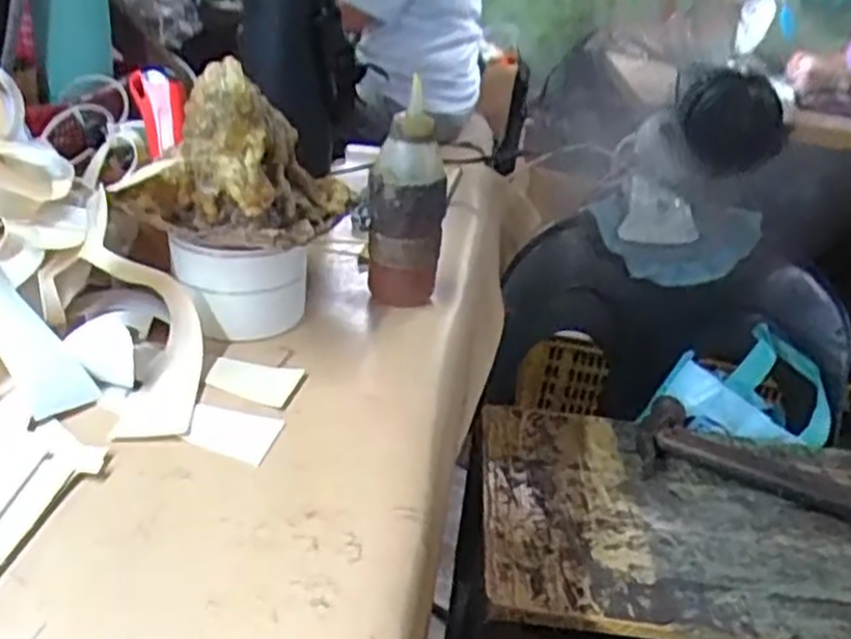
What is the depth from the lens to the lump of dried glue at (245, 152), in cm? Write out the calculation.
Edge pixels: (194, 82), (348, 210)
Physical span across the view ≈ 11.9 cm
Span in the image = √((348 − 194)² + (210 − 82)²) = 200 px
Focal length ≈ 800 px
Depth = focal length × physical span / span in the image = 800 × 11.9 / 200 = 47.6 cm
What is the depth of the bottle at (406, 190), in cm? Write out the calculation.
Edge pixels: (415, 73), (409, 307)
Physical span across the view ≈ 15.6 cm
Span in the image = √((415 − 409)² + (307 − 73)²) = 234 px
Depth = focal length × physical span / span in the image = 800 × 15.6 / 234 = 53.3 cm
